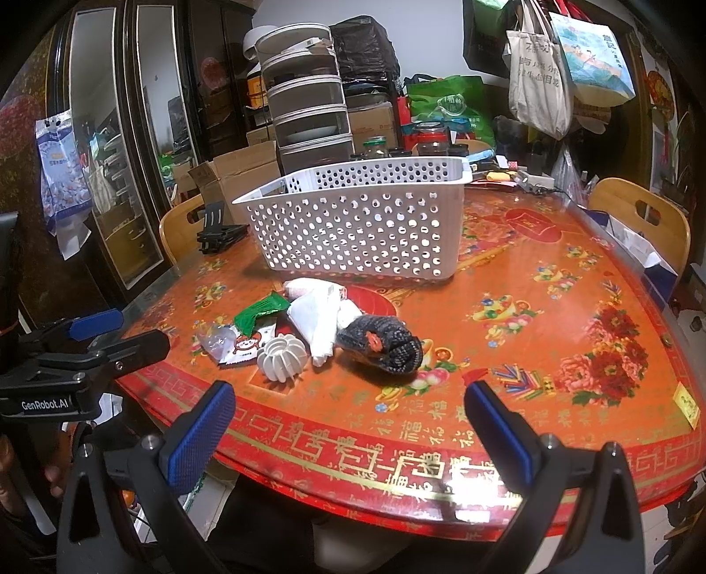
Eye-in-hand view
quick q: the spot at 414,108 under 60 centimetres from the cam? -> No.
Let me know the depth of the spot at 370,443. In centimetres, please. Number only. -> 17.6
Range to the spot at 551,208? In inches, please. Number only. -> 19.1
